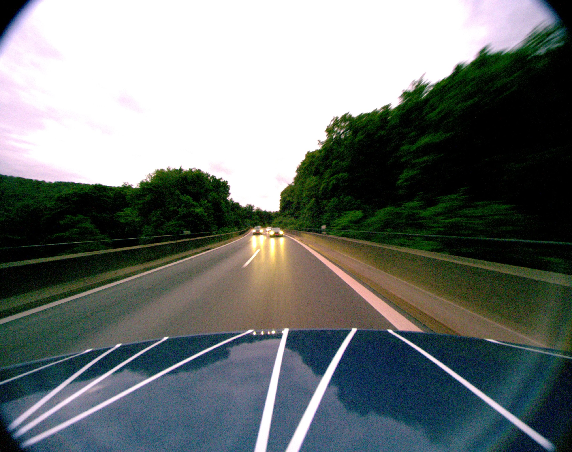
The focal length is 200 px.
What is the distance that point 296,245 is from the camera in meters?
16.2

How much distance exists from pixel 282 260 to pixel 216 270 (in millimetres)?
3116

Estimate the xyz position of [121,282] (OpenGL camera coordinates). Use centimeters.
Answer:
(-554, -182, -673)

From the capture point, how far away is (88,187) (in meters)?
74.5

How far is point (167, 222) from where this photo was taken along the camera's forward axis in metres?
49.9

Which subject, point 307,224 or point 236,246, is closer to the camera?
point 236,246

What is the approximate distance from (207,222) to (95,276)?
50096 millimetres

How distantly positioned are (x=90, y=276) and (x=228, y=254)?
275 inches

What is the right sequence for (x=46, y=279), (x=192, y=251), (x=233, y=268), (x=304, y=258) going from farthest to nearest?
(x=192, y=251)
(x=304, y=258)
(x=233, y=268)
(x=46, y=279)

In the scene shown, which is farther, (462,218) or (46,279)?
(462,218)

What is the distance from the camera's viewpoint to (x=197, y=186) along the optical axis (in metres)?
59.2

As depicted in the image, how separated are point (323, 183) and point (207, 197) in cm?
3689

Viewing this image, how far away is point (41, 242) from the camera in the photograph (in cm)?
6947

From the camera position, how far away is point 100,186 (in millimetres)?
75804

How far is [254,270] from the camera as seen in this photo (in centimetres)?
781

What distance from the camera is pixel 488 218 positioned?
52.6ft

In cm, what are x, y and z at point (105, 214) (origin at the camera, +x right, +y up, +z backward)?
(-6329, 490, -7003)

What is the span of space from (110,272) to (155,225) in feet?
166

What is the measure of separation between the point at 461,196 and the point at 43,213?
10767 centimetres

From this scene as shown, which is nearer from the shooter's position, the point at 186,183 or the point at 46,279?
the point at 46,279

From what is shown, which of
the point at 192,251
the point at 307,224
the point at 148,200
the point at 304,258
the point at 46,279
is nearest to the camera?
the point at 46,279

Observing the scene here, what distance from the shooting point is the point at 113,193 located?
260ft

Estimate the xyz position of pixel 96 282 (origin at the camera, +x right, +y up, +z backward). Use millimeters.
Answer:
(-5958, -1706, -6290)
